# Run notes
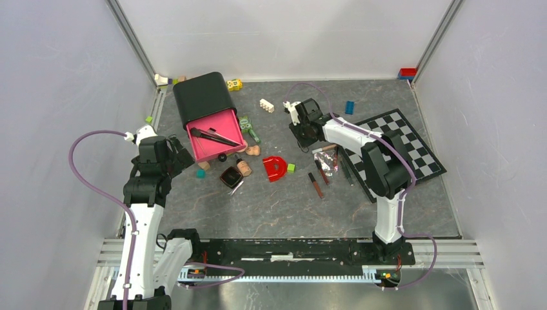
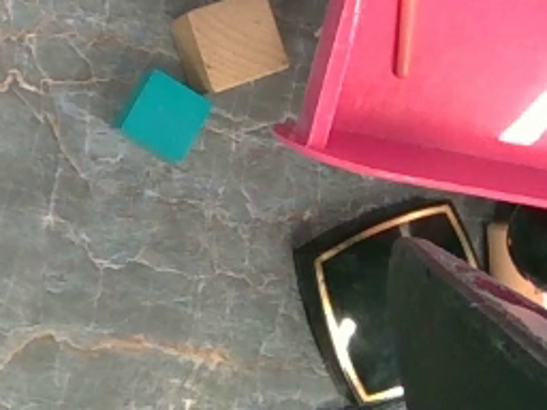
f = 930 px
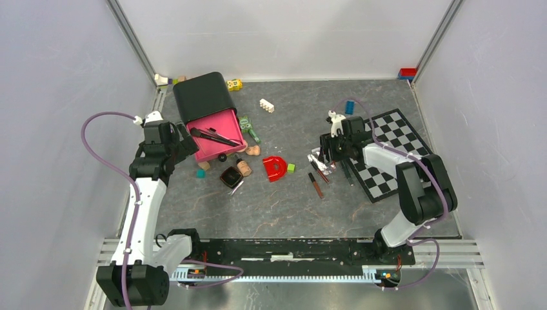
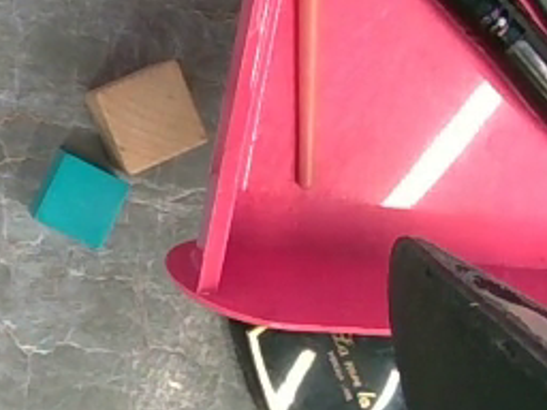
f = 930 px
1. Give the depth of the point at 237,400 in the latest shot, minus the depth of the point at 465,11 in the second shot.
0.093m
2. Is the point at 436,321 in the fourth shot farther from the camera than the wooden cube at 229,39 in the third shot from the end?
no
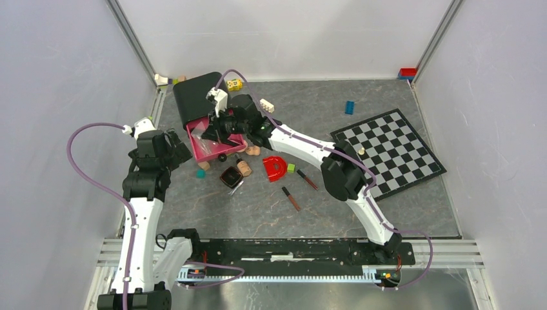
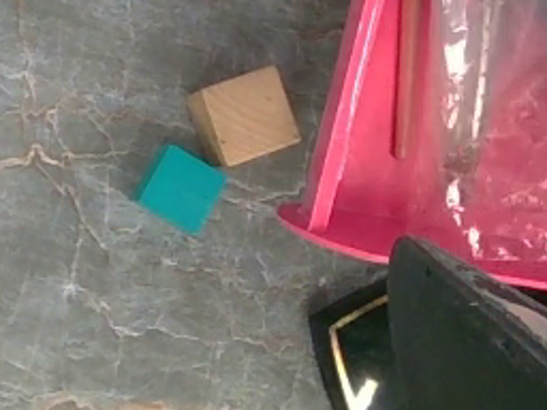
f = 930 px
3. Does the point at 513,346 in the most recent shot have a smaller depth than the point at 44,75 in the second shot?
yes
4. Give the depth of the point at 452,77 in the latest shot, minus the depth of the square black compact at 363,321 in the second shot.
-0.097m
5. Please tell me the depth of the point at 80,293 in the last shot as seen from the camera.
about 0.349m
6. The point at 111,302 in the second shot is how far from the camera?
about 0.343m
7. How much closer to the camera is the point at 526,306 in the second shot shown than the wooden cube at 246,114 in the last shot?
0.218m
